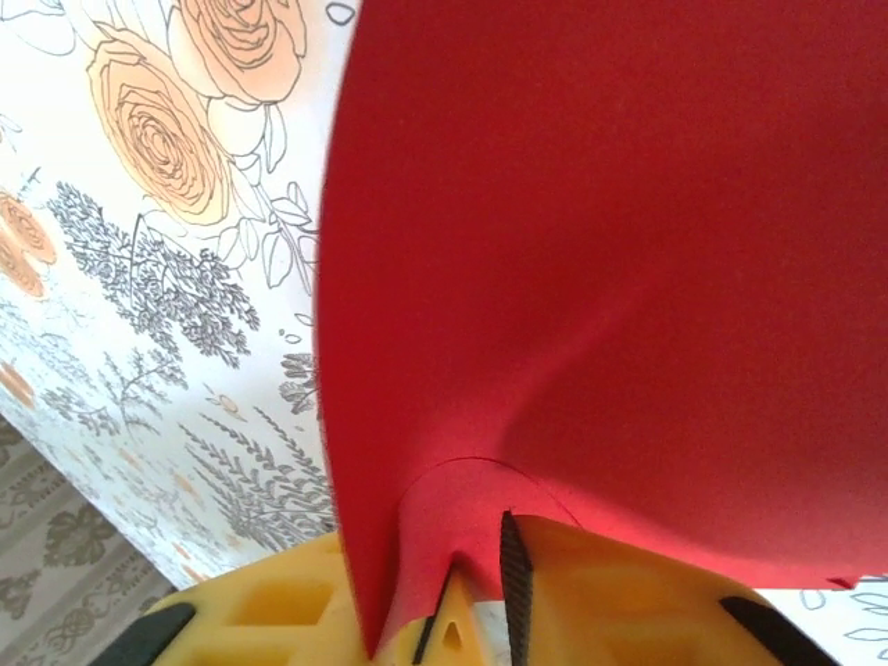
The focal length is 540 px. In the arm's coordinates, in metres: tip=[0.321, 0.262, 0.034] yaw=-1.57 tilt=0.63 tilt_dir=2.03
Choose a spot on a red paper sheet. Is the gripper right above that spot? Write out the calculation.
Red paper sheet: pixel (602, 311)
Where the gripper would land: (496, 476)
Error right in the picture: about 0.011 m
Error up in the picture: about 0.039 m
Picture right, in the arm's axes = (cos(yaw), sin(yaw)) = (cos(-1.57), sin(-1.57)) = (0.001, -1.000)
Picture up, in the arm's axes = (-sin(yaw), cos(yaw)) = (1.000, 0.001)
Move = error right * picture right + error up * picture up = 0.011 * (0.001, -1.000) + 0.039 * (1.000, 0.001) = (0.039, -0.011) m
Target = tip + move = (0.321, 0.262) + (0.039, -0.011) = (0.360, 0.251) m
Length of the move = sqrt(0.039^2 + (-0.011)^2) = 0.041 m
Lined up (within 0.02 m)? 0.041 >= 0.02, so no
